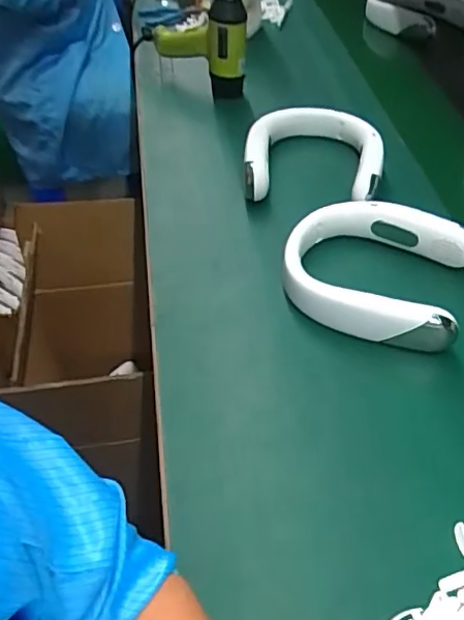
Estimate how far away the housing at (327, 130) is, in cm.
77.6
